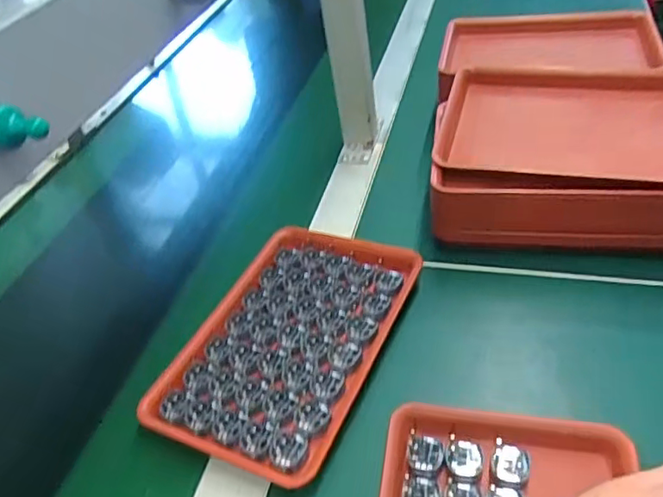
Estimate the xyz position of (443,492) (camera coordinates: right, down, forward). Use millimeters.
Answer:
(73, 159, 373)

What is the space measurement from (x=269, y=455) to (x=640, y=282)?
1.124 feet

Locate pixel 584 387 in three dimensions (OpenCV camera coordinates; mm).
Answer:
(190, 104, 428)

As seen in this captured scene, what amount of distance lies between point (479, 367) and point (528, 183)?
16.1cm

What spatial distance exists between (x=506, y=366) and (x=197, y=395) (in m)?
0.247

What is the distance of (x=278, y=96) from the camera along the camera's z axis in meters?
1.770

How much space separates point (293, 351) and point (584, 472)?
0.230m

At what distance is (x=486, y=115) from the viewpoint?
0.605 meters

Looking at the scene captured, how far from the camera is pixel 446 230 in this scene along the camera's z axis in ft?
1.731

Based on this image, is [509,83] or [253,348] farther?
[509,83]

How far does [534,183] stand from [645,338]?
151 millimetres

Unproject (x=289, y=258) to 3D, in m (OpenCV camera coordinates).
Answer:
(-0.042, 0.010, 0.558)

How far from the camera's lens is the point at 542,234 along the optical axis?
0.510 meters

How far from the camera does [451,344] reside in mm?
471

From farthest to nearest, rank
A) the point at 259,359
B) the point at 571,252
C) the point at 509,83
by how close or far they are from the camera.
the point at 509,83
the point at 571,252
the point at 259,359

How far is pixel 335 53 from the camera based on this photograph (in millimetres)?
604

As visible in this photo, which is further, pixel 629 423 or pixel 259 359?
pixel 259 359

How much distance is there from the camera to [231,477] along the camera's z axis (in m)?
0.405

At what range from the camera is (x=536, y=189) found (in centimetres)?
48.0

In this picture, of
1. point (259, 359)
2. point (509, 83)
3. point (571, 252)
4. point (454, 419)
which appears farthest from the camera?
point (509, 83)

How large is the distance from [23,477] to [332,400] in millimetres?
720

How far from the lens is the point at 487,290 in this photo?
0.508m

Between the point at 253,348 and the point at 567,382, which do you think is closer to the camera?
the point at 567,382
